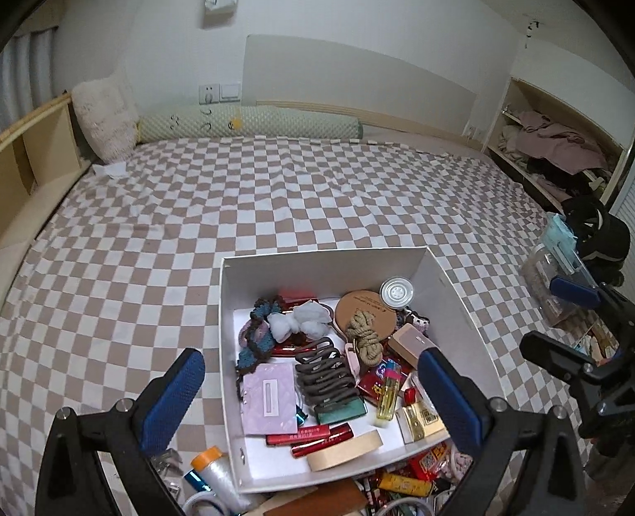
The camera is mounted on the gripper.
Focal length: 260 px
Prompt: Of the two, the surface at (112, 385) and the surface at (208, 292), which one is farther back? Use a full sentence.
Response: In this photo, of the surface at (112, 385) and the surface at (208, 292), the more distant one is the surface at (208, 292).

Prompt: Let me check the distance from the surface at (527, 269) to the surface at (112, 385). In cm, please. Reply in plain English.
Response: Straight-line distance, the surface at (527, 269) to the surface at (112, 385): 96.2 centimeters.

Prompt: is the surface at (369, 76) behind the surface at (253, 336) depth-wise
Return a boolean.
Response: True

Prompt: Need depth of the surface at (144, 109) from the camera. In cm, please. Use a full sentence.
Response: The surface at (144, 109) lies at roughly 73.9 centimeters from the camera.

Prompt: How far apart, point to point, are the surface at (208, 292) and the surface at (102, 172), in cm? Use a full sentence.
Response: A straight line from the surface at (208, 292) to the surface at (102, 172) would be 59.6 centimeters long.

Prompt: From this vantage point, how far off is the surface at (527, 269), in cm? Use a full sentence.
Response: From the lens, the surface at (527, 269) is about 54.9 centimeters away.

